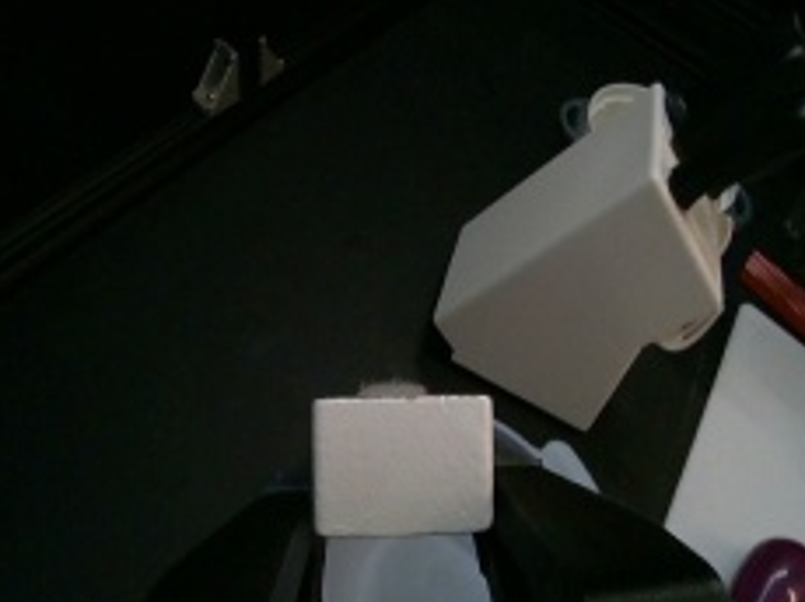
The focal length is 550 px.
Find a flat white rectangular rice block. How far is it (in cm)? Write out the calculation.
Location: (400, 470)
Endpoints: (313, 467), (491, 467)
Span in pixels = 491 - 313 = 178 px
Real span ≈ 3.4 cm
Distance from the camera = focal length · real span / span in pixels = 550 · 3.4 / 178 = 10.5 cm
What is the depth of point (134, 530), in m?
0.29
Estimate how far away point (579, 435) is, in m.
0.37
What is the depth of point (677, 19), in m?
0.66
